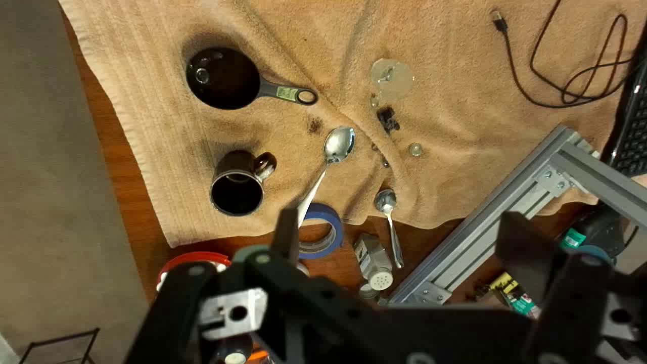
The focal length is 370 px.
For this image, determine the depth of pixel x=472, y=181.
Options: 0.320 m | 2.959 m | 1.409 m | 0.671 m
0.671 m
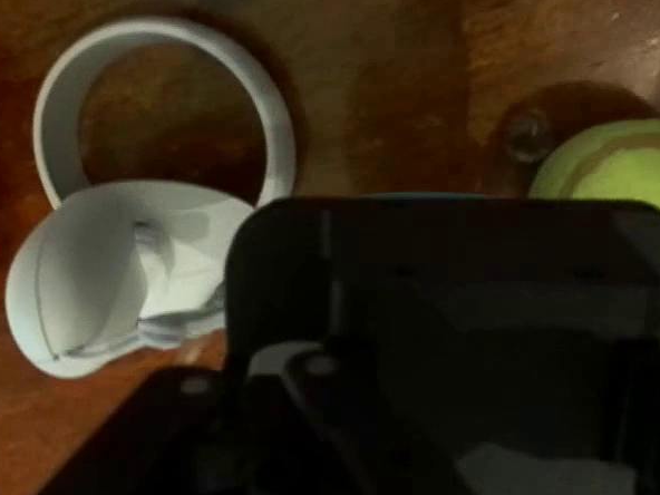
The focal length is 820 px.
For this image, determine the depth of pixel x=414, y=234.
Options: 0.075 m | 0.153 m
0.153 m
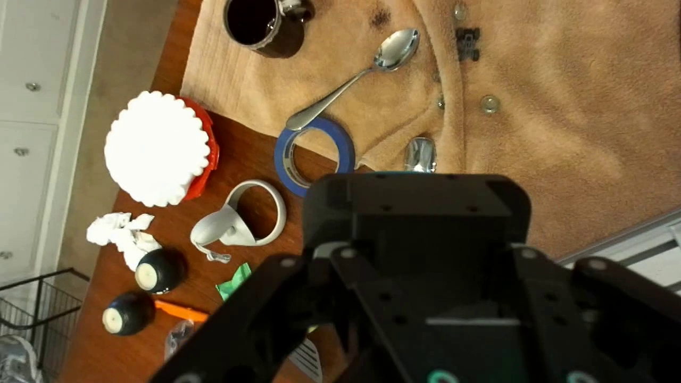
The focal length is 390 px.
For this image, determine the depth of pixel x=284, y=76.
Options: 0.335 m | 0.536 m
0.536 m
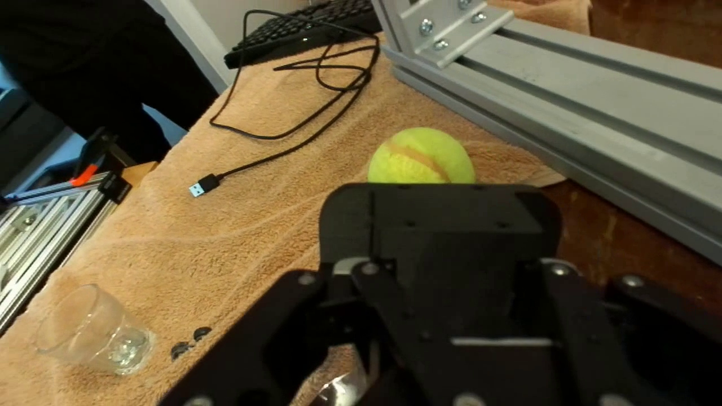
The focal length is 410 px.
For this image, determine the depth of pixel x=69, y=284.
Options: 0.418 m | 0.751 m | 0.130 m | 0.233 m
0.418 m
